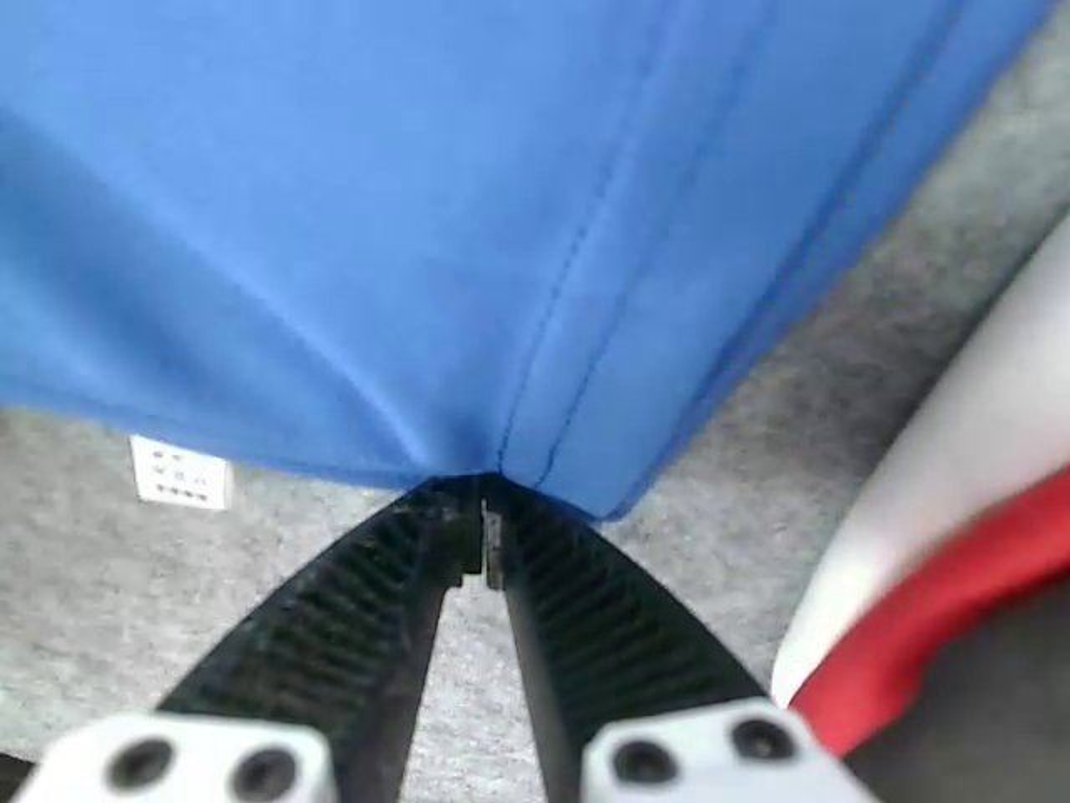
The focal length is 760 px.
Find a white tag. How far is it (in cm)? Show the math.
Position in the image: (181, 472)
Edge pixels: (135, 467), (234, 481)
Span in the image = √((234 - 135)² + (481 - 467)²) = 100 px
Actual span ≈ 1.9 cm
Depth = focal length · actual span / span in the image = 760 · 1.9 / 100 = 14.4 cm
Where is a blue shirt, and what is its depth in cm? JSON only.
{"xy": [420, 218], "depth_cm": 10.1}
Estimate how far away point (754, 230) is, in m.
0.095
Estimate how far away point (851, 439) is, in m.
0.116
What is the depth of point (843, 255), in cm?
9.7
